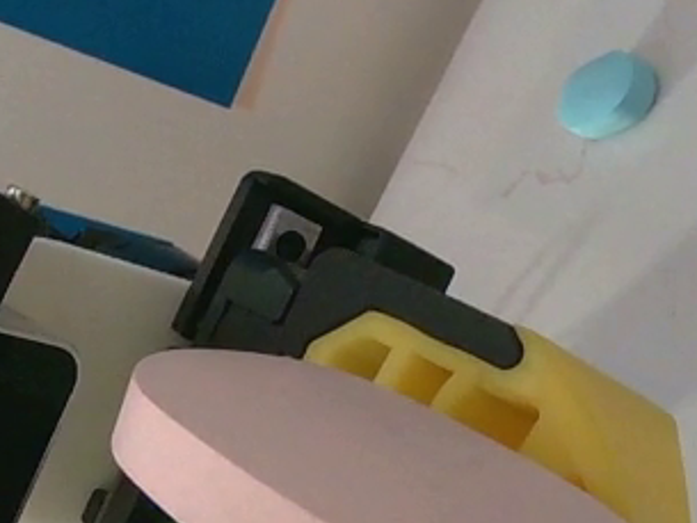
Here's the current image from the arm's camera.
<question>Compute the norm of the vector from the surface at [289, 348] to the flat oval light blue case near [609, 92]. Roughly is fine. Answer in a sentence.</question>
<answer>The distance from the surface at [289, 348] to the flat oval light blue case near [609, 92] is 40 cm.</answer>
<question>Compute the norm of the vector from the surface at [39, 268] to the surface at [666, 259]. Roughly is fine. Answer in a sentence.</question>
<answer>The distance from the surface at [39, 268] to the surface at [666, 259] is 38 cm.</answer>
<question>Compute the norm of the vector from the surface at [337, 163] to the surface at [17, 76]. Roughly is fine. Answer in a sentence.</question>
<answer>The distance from the surface at [337, 163] to the surface at [17, 76] is 26 cm.</answer>
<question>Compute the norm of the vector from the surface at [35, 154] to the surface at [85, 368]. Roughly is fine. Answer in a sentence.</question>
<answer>The distance from the surface at [35, 154] to the surface at [85, 368] is 58 cm.</answer>
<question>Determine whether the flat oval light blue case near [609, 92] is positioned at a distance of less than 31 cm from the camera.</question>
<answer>Nope.</answer>
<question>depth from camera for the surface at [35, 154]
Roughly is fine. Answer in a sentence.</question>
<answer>Relative to the camera, the surface at [35, 154] sits at a depth of 70 cm.</answer>
